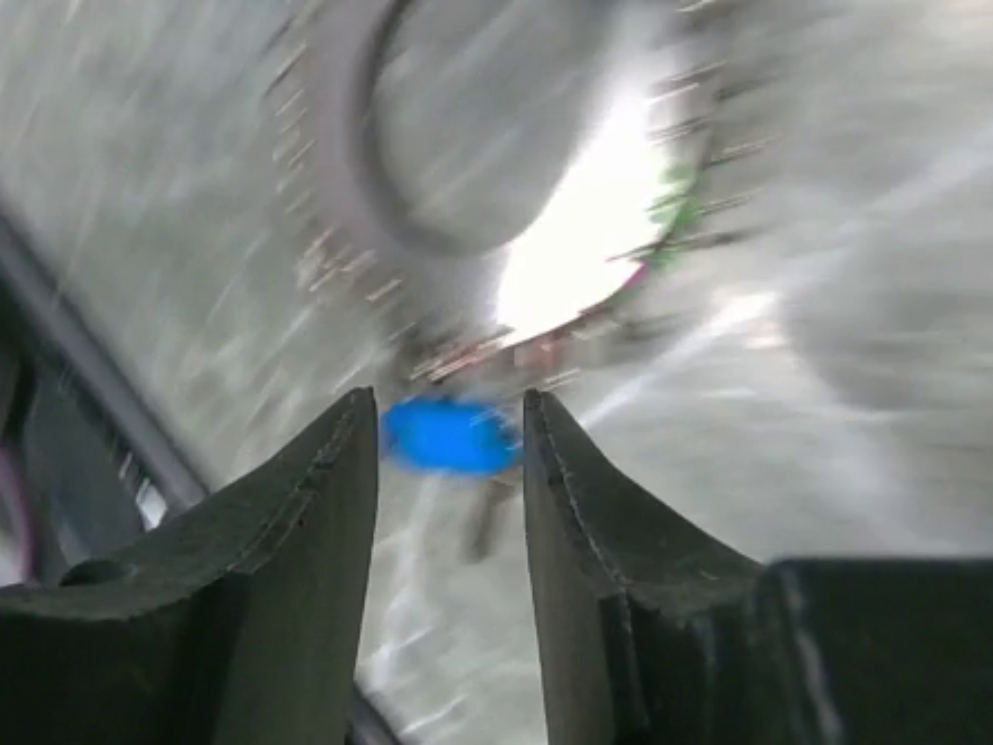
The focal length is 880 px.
Measured from the fingertips, the blue key near column 450, row 435 is 11.4 centimetres away.
